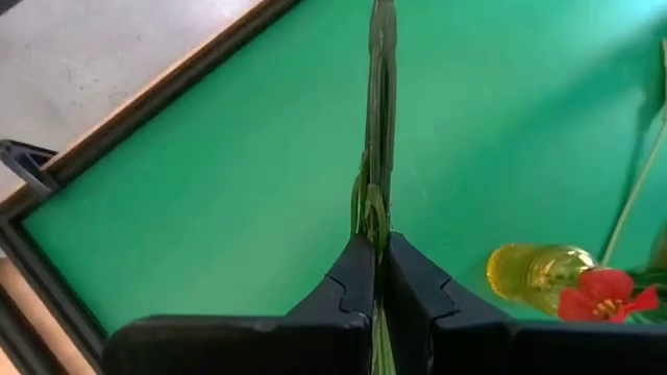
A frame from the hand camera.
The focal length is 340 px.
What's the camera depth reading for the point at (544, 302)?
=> Roughly 289 millimetres
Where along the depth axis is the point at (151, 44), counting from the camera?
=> Roughly 400 millimetres
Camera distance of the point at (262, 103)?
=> Roughly 398 millimetres
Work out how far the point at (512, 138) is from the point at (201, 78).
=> Roughly 377 millimetres
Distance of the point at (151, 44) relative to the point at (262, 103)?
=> Roughly 152 millimetres
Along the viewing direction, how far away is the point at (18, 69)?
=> Roughly 390 millimetres
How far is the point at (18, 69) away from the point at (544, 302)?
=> Roughly 609 millimetres
